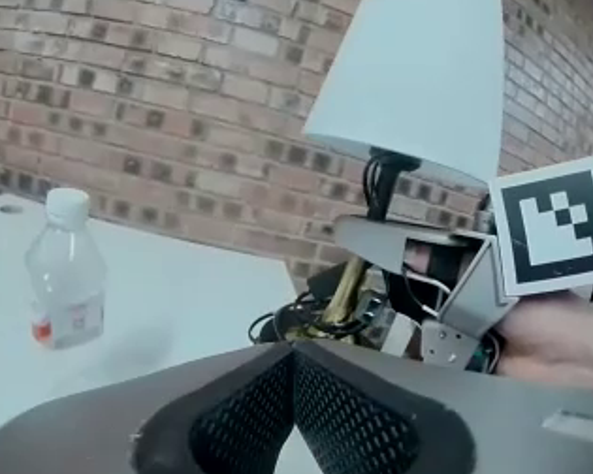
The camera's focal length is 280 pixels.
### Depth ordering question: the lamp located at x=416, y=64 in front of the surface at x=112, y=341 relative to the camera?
Yes.

